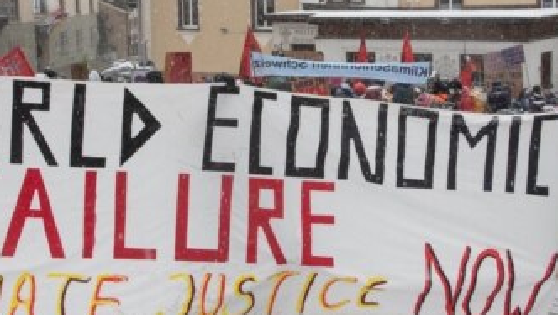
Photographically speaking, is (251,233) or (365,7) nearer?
(251,233)

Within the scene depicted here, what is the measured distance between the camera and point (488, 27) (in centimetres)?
2695

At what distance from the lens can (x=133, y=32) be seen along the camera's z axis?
69.4m

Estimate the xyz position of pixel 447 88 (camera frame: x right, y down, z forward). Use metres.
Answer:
(3.19, -1.30, 18.11)

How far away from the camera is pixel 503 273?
570 centimetres

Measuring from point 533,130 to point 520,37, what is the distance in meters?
21.6

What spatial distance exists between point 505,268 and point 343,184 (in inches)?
42.3

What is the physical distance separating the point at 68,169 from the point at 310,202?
1.41 m

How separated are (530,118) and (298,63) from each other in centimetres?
701

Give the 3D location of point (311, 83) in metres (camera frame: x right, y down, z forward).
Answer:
(0.60, -1.37, 17.67)

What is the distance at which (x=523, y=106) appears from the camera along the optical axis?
14831mm

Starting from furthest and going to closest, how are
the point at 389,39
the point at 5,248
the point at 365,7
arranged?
the point at 365,7 > the point at 389,39 > the point at 5,248

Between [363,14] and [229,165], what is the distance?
23.6m

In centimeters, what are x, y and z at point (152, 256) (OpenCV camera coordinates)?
(-72, 56, 546)

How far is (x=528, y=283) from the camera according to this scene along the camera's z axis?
225 inches

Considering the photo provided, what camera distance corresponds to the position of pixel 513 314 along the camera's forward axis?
18.7ft

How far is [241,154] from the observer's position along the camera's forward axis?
559cm

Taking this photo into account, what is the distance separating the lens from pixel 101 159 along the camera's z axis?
547 centimetres

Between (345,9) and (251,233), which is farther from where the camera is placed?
(345,9)

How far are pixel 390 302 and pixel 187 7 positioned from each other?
3655 centimetres

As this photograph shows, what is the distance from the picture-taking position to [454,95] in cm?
1685

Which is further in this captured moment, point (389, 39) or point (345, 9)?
point (345, 9)

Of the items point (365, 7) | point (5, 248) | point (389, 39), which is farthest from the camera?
point (365, 7)
